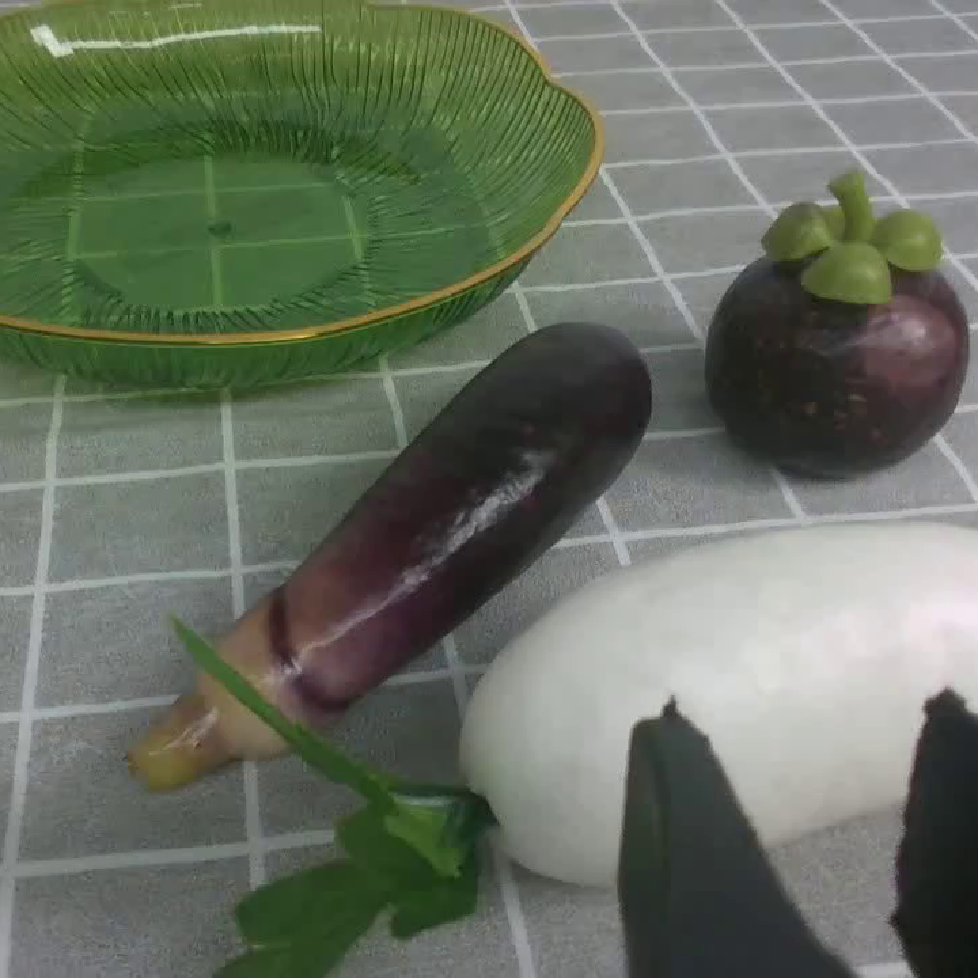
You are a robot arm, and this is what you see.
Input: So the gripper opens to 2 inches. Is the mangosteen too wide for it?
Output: yes
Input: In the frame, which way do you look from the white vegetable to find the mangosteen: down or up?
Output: up
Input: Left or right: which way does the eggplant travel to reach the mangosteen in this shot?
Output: right
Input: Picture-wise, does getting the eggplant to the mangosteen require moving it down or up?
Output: up
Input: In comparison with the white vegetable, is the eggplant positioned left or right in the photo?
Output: left
